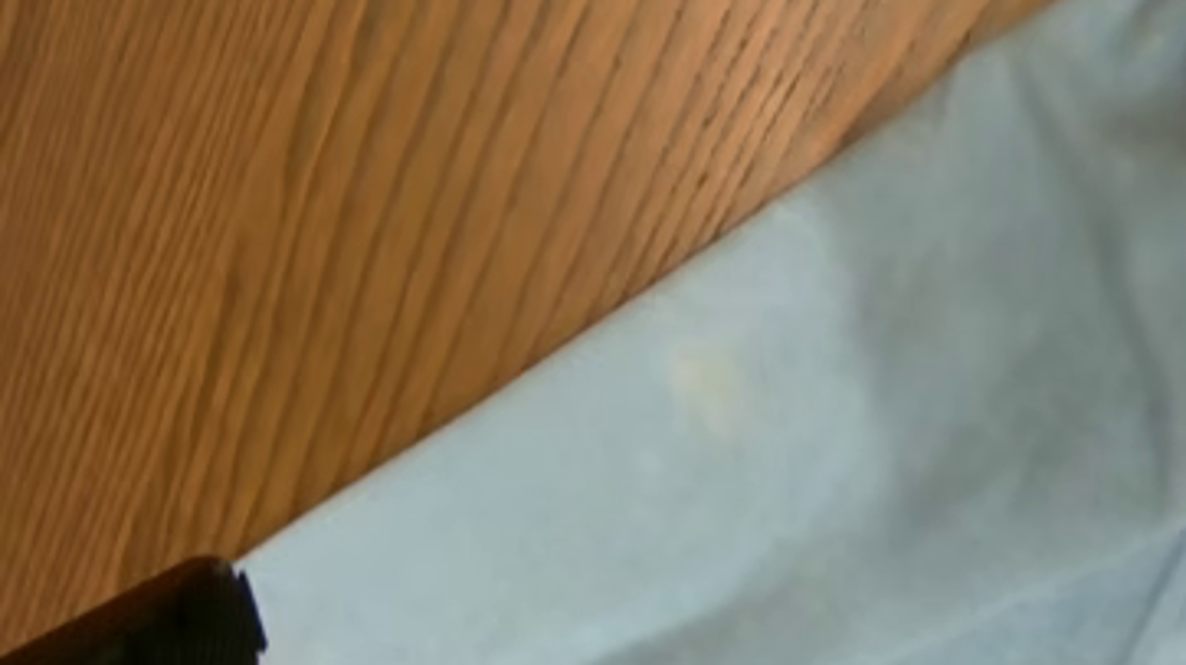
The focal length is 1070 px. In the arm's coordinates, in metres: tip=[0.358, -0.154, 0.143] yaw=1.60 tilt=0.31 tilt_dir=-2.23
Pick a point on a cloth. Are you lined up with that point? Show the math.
Cloth: pixel (820, 561)
Spot straight below the gripper: (919, 236)
Offset right in the picture ≈ -0.021 m
Offset up in the picture ≈ -0.083 m
Picture right, in the arm's axes = (cos(yaw), sin(yaw)) = (cos(1.60), sin(1.60)) = (-0.029, 1.000)
Picture up, in the arm's axes = (-sin(yaw), cos(yaw)) = (-1.000, -0.029)
Move = offset right × picture right + offset up × picture up = -0.021 × (-0.029, 1.000) + (-0.083) × (-1.000, -0.029) = (0.084, -0.019) m
Target = tip + move = (0.358, -0.154) + (0.084, -0.019) = (0.442, -0.173) m
Length of the move = √(0.084² + (-0.019)²) = 0.086 m
Lined up (within 0.02 m)? 0.086 ≥ 0.02, so no
